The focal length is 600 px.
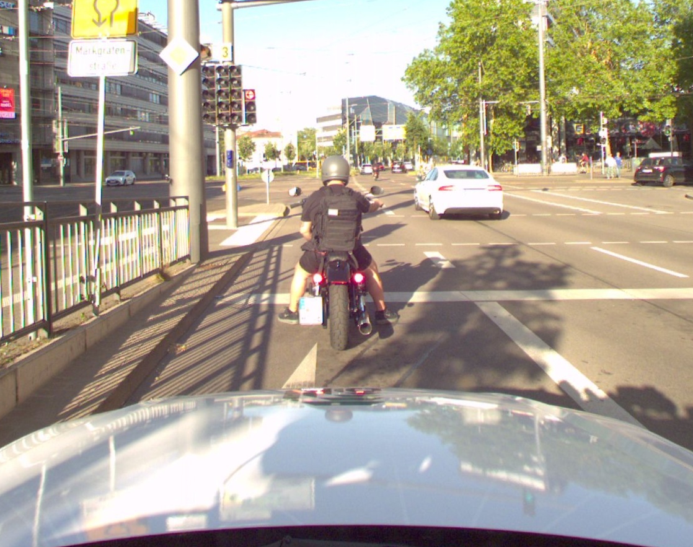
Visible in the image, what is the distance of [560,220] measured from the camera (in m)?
15.3

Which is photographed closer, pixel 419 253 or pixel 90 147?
pixel 419 253

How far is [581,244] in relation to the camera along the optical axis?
11.0 meters

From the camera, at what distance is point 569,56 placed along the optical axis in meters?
59.3

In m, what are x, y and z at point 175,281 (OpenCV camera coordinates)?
(-2.06, 0.07, 7.25)

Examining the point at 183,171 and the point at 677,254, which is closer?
the point at 677,254

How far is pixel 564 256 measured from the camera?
9796 mm

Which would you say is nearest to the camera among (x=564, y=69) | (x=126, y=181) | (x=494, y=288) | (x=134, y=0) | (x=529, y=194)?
(x=134, y=0)

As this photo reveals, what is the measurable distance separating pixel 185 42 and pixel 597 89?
57.7 m

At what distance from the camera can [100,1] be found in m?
5.02

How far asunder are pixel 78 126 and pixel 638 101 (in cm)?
6481

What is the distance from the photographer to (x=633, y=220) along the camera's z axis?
15409 millimetres

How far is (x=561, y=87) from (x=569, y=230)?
51.3 meters

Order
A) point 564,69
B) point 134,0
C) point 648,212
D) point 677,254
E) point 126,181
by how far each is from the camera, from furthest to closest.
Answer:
point 564,69
point 126,181
point 648,212
point 677,254
point 134,0

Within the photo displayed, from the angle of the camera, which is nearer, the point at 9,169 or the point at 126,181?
the point at 126,181

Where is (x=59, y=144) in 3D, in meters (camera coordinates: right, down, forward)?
(-34.14, -15.00, 68.52)

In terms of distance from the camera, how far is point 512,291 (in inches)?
282

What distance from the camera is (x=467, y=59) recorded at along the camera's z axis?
66104 mm

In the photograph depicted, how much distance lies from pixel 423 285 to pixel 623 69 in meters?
61.9

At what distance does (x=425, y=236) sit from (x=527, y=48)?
173ft

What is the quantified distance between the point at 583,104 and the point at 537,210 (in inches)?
1841

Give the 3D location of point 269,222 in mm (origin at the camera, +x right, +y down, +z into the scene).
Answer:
(-1998, -1336, 15378)

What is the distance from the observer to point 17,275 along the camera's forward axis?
155 inches
